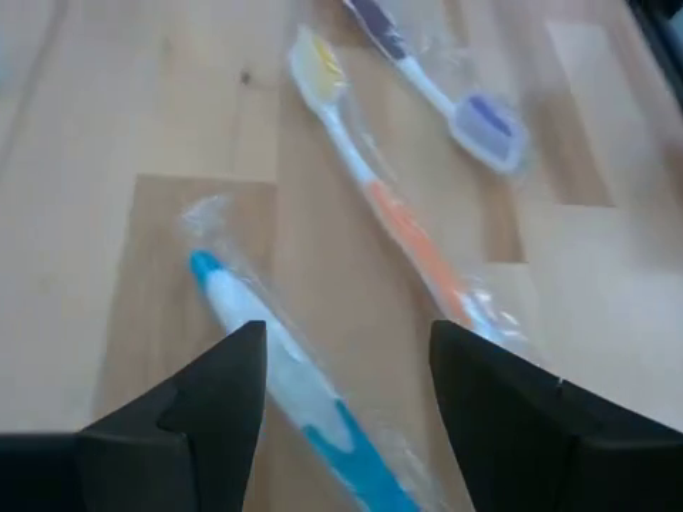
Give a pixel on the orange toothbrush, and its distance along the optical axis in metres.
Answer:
(386, 221), 0.155 metres

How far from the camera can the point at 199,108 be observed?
6.57 inches

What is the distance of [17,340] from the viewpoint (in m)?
0.118

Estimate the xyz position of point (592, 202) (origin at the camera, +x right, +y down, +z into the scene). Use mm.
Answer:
(96, -21, 182)

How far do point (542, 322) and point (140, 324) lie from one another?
12.5cm

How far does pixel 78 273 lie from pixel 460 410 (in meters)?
0.110

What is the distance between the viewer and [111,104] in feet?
0.526

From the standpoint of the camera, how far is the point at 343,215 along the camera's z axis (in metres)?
0.157

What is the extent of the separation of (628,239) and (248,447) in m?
0.161

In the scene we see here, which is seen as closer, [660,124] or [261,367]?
[261,367]

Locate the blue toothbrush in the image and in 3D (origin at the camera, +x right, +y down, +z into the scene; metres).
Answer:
[282, 391], at (-0.016, 0.036, 0.121)

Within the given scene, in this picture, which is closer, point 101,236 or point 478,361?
point 478,361

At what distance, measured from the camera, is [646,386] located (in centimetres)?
15.0

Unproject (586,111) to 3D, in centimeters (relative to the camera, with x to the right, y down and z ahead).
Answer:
(10.7, -6.3, 20.7)

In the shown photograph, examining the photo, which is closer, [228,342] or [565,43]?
[228,342]

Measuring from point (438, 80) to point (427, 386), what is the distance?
130 millimetres

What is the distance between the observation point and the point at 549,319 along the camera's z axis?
6.08 inches

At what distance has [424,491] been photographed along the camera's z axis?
122mm

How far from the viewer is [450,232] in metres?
0.162
